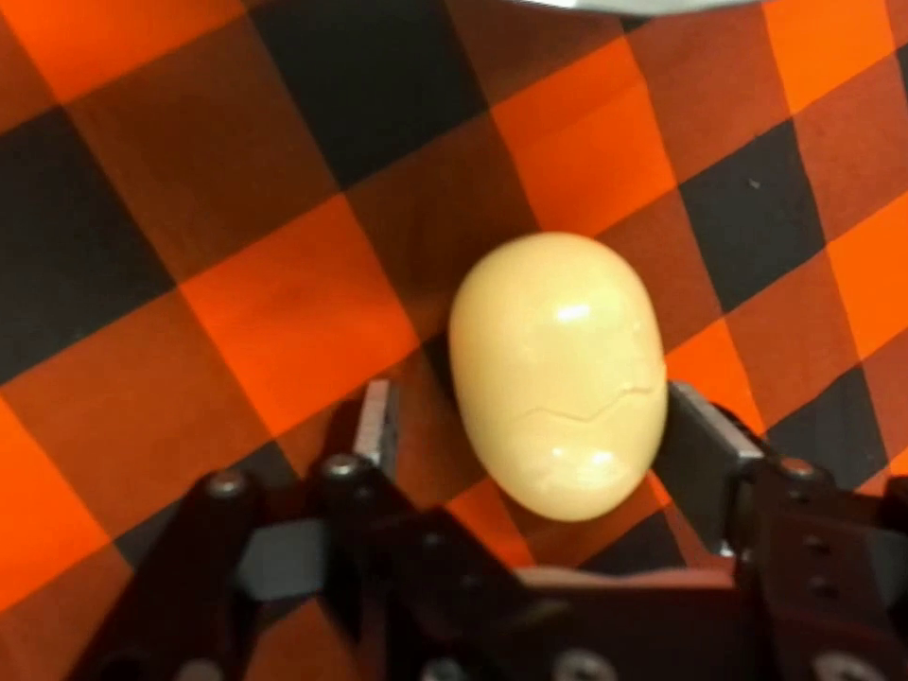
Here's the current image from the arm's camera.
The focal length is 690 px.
The true width of the tan egg at pixel (557, 353) is 1.6 inches.
